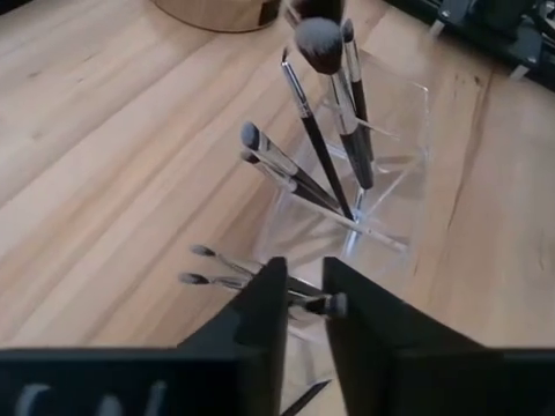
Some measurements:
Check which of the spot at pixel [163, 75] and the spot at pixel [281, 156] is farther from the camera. spot at pixel [163, 75]
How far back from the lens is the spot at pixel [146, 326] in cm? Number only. 20.1
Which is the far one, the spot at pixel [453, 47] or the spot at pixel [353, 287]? spot at pixel [453, 47]
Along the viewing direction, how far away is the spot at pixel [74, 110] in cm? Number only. 26.2
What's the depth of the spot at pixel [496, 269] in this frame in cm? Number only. 28.2
